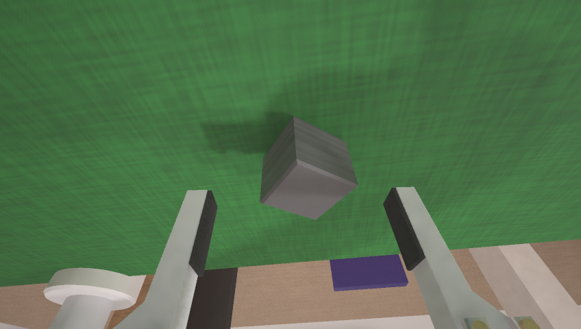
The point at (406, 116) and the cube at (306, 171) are 67 mm apart.
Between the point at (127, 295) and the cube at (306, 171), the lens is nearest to the cube at (306, 171).
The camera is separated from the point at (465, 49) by 102 mm.
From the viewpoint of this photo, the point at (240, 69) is 105 mm away.
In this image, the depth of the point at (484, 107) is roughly 124 mm.
